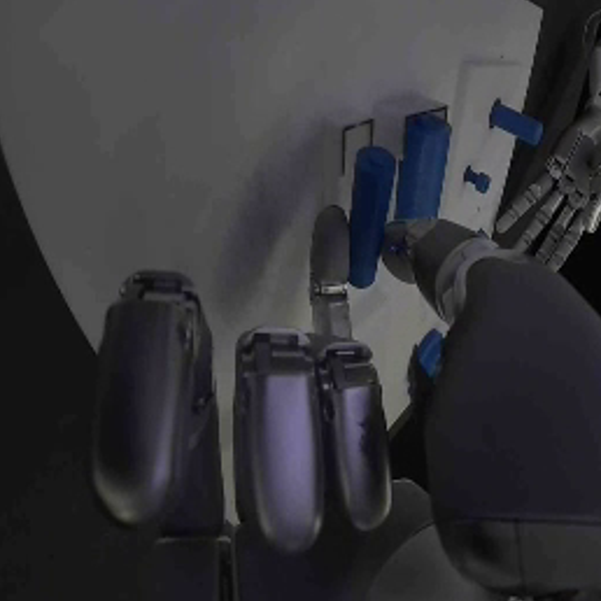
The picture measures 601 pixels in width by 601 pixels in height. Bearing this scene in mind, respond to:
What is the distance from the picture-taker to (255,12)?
9.4 cm

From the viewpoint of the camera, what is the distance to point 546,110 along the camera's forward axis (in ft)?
1.051

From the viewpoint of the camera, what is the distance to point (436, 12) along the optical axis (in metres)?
0.137

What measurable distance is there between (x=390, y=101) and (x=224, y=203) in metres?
0.095

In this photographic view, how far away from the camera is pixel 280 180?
0.133m

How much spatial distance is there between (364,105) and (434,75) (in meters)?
0.061

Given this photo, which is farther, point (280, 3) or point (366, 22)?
point (366, 22)

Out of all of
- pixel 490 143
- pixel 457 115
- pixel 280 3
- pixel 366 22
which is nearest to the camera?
pixel 280 3

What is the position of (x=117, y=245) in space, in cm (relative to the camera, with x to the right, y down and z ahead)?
(-6.4, -1.5, 10.2)

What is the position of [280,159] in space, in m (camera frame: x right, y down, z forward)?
(-0.010, -0.047, 0.129)

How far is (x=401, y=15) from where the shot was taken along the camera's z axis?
127 mm

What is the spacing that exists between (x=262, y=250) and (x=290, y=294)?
3.0 cm

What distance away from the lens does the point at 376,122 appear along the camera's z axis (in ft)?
0.484

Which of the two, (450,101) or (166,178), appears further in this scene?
(450,101)

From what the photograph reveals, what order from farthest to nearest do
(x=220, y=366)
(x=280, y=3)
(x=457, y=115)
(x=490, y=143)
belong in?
(x=490, y=143), (x=457, y=115), (x=220, y=366), (x=280, y=3)

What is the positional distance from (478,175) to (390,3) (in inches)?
5.36

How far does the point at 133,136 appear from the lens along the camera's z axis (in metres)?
0.091

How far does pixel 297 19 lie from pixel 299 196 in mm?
62

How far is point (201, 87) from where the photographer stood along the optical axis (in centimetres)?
9.7

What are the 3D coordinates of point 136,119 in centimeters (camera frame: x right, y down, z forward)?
(-5.4, -4.4, 8.9)

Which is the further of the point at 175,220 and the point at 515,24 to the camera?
the point at 515,24

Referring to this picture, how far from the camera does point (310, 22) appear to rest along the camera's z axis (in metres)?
0.107

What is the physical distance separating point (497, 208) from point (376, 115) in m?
0.268
